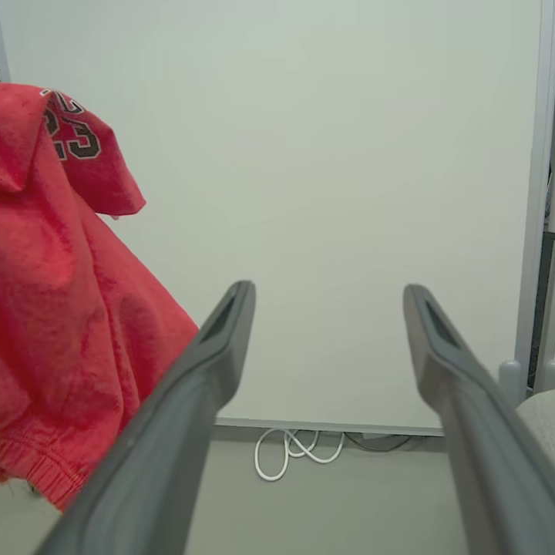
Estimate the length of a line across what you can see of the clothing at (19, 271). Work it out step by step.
True size: about 18.2 cm
Opposite edges: (19, 85), (19, 476)
Size in pixels = 476 - 85 = 391 px
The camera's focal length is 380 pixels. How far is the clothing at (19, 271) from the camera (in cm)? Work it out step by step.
Depth = focal length * true size / size in pixels = 380 * 18.2 / 391 = 17.7 cm
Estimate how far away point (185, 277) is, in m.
0.78
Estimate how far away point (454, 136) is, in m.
0.63
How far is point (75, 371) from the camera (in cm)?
17.5
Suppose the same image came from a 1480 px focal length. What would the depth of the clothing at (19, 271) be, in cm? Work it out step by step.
Depth = focal length * true size / size in pixels = 1480 * 18.2 / 391 = 68.9 cm
